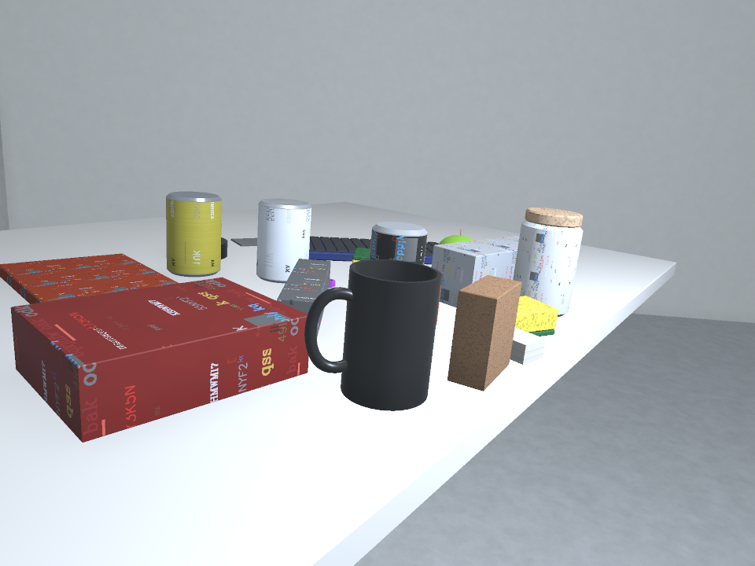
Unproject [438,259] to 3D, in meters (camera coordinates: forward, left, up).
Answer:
(0.779, -0.082, 0.032)

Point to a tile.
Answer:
(245, 241)

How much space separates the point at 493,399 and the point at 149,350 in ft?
0.94

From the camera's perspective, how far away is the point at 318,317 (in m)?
0.46

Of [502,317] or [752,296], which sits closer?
[502,317]

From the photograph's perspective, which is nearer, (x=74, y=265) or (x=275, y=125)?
(x=74, y=265)

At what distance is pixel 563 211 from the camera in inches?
30.04

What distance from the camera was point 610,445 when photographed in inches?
89.26

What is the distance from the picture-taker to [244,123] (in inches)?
146.59

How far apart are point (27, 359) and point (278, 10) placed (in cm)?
356.7

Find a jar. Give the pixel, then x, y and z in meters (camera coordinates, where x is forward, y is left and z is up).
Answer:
[549,255], at (0.733, -0.218, 0.034)

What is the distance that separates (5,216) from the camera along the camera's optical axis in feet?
12.53

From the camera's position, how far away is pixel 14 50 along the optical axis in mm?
3584

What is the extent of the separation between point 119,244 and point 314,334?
0.62 meters

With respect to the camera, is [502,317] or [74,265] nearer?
[502,317]

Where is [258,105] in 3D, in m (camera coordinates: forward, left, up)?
(3.696, 0.764, 1.137)

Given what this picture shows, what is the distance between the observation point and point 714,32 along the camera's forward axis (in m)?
3.63

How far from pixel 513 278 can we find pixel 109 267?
0.54m

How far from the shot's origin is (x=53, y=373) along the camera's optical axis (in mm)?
412
